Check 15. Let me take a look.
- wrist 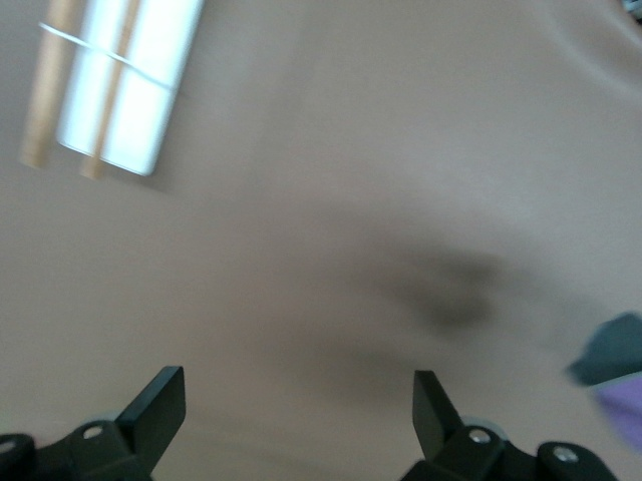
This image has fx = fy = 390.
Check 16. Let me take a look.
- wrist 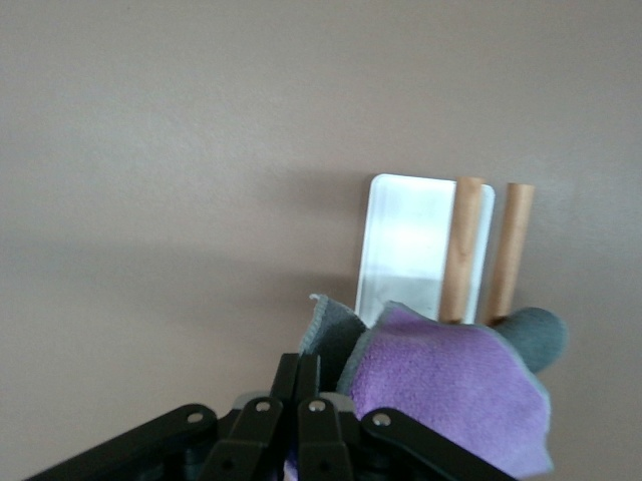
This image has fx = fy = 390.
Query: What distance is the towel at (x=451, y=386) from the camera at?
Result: 6.7 inches
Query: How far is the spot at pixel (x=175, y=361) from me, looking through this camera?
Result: 13.9 inches
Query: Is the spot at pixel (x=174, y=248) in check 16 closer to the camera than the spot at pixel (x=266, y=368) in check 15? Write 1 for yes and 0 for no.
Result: 1
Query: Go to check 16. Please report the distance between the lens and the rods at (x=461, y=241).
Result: 11.7 inches
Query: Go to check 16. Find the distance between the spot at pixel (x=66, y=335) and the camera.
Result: 13.6 inches
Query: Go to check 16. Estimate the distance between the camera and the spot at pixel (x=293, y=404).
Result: 5.2 inches
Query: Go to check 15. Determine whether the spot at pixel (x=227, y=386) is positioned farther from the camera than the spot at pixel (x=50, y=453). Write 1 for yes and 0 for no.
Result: 1
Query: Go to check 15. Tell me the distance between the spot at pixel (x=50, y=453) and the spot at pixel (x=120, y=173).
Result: 17.3 inches
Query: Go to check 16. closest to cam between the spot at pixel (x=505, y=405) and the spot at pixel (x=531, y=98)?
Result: The spot at pixel (x=505, y=405)
